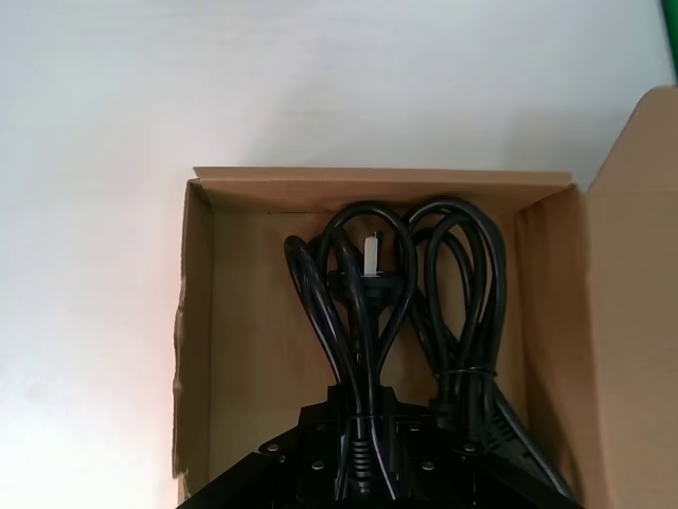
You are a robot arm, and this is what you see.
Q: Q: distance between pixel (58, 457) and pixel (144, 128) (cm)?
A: Roughly 17.1 centimeters
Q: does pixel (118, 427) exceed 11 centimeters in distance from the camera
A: Yes
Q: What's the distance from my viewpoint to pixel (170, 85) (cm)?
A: Roughly 23.0 centimeters
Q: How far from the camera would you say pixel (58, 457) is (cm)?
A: Roughly 19.7 centimeters
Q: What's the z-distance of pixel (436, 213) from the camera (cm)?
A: Roughly 20.8 centimeters
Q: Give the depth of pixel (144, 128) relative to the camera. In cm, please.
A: Roughly 22.5 centimeters
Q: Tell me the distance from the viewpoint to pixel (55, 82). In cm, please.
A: Roughly 22.4 centimeters
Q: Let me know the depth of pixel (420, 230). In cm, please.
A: Roughly 21.4 centimeters
